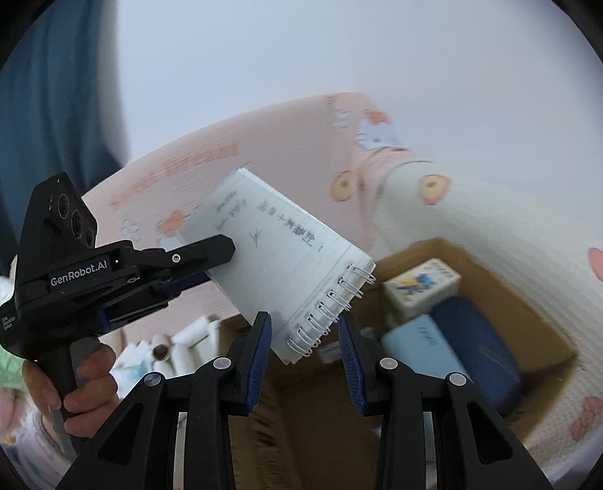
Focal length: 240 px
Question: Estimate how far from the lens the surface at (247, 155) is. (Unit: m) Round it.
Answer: 0.52 m

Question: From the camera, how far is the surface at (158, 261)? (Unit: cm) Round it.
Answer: 11 cm

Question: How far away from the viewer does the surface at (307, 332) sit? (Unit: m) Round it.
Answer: 0.12 m

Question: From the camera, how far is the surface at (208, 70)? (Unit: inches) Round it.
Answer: 18 in

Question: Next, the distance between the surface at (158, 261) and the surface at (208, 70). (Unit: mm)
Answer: 614 mm

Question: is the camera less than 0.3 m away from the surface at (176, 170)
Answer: nope

